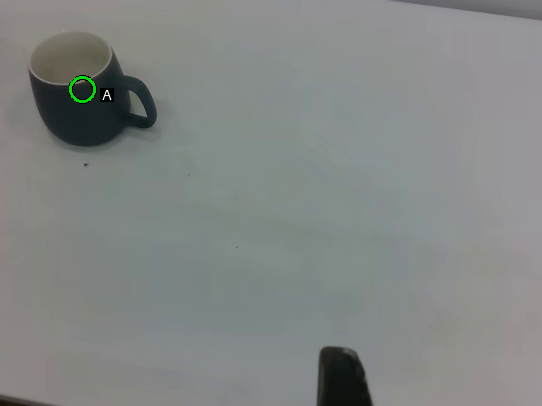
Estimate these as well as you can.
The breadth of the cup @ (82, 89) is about 91 millimeters.
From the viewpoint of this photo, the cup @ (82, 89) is 538 millimeters away.
